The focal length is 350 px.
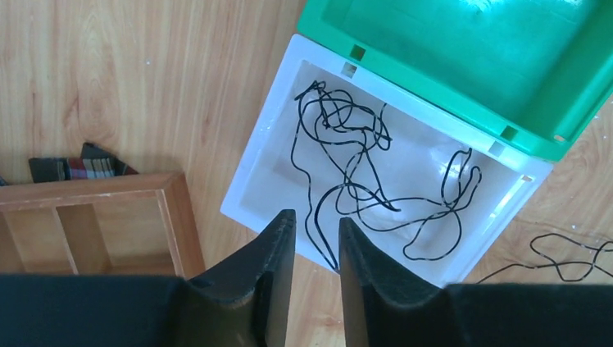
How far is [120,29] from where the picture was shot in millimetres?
287

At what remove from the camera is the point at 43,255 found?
1.112 feet

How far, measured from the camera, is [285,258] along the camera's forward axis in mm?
116

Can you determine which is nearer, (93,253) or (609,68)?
(609,68)

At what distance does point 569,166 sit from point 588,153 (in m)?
0.01

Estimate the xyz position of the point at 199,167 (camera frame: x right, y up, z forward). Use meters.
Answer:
(-0.093, 0.005, 0.313)

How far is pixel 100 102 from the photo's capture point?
0.31 meters

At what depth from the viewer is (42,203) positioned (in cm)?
27.5

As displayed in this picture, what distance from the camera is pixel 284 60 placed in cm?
19.2

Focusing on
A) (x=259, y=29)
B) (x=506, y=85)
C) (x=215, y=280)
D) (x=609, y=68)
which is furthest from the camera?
(x=259, y=29)

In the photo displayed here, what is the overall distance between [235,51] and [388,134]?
134mm

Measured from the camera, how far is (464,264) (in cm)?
24.7

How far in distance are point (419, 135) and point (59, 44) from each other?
306mm

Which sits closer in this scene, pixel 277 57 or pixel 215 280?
pixel 215 280

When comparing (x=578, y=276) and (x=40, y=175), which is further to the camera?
(x=40, y=175)

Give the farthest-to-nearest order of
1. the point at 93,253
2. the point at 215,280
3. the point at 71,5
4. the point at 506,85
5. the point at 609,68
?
the point at 93,253, the point at 71,5, the point at 506,85, the point at 609,68, the point at 215,280

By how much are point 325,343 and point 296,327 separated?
3.3 centimetres

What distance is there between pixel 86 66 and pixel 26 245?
0.18 meters

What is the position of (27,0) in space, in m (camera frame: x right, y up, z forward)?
(-0.228, 0.142, 0.295)

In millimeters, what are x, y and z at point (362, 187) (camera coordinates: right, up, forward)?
(45, -11, 282)

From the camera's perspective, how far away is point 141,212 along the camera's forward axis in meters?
0.33

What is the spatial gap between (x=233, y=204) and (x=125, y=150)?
155 millimetres

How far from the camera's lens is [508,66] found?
23.8cm
